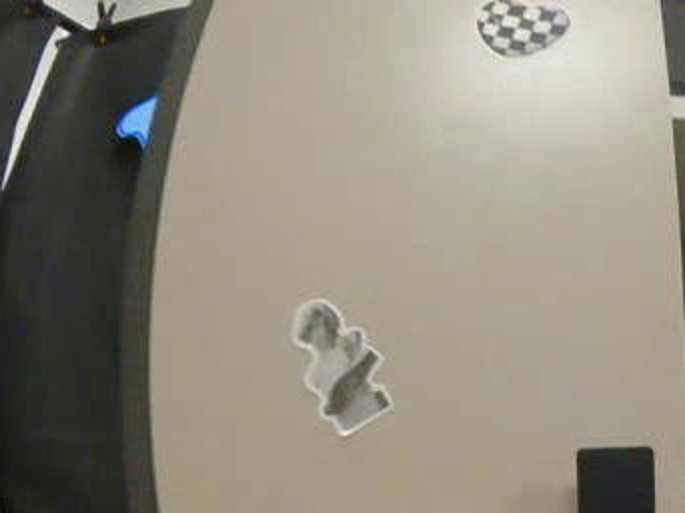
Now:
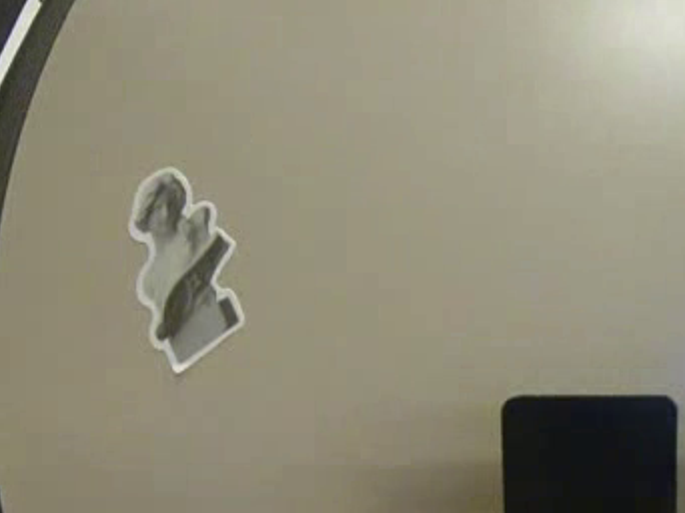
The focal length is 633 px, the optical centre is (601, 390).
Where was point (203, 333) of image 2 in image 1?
[362, 412]
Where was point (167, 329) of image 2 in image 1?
[333, 408]
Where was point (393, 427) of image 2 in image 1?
[492, 470]
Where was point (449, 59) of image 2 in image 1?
[514, 222]
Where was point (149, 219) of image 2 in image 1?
[309, 334]
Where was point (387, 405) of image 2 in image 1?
[488, 456]
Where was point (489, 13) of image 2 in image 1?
[538, 185]
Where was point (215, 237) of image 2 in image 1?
[367, 352]
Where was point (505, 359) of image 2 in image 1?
[562, 426]
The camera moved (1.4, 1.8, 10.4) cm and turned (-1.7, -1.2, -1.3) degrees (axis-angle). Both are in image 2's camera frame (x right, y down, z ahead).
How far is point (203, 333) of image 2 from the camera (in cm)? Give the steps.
In image 1: (362, 412)
Lens distortion: too large to triangulate
Estimated depth ≈ 15.2 cm
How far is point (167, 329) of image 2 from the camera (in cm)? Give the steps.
In image 1: (333, 408)
Lens distortion: too large to triangulate
Estimated depth ≈ 15.0 cm
